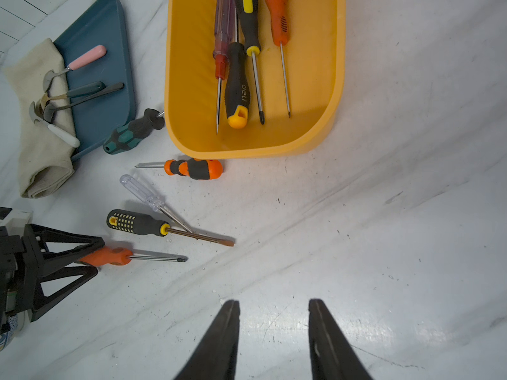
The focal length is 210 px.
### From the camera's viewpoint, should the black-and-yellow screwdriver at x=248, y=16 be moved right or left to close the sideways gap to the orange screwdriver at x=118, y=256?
Left

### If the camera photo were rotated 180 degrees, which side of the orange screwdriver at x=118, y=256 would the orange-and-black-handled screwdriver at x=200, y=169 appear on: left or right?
Left

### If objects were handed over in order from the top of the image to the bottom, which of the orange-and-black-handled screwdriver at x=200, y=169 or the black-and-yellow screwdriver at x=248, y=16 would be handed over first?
The black-and-yellow screwdriver

